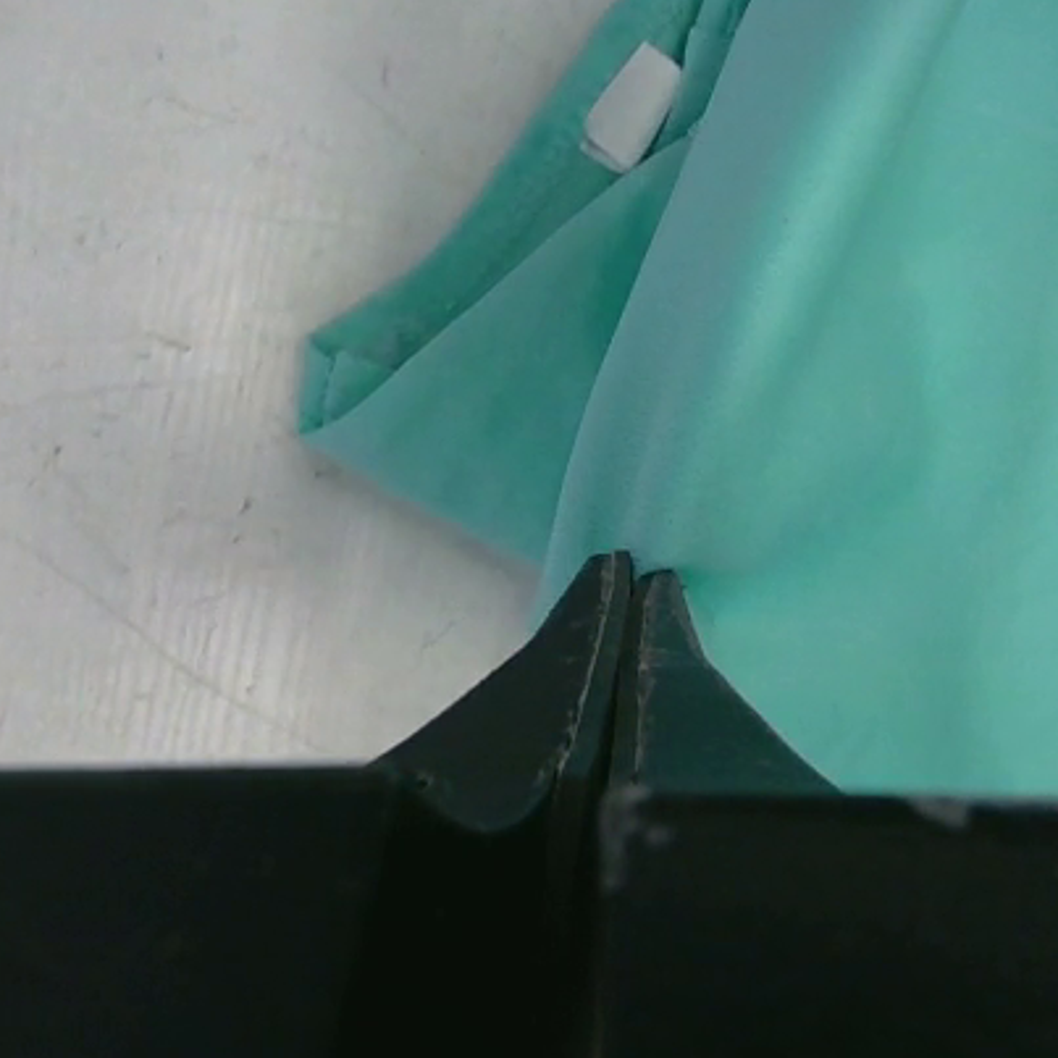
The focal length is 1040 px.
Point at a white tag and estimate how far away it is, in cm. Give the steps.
Position in the image: (628, 116)
Opposite edges: (599, 159), (666, 59)
Span in pixels = sqrt((666 - 599)**2 + (159 - 59)**2) = 120 px
Actual span ~ 2.9 cm
Distance = focal length * actual span / span in pixels = 1040 * 2.9 / 120 = 25.1 cm
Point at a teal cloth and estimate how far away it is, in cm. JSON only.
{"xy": [1043, 198], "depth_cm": 25.3}
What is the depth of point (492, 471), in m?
0.239
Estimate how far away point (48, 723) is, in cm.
22.5
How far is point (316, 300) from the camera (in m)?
0.229
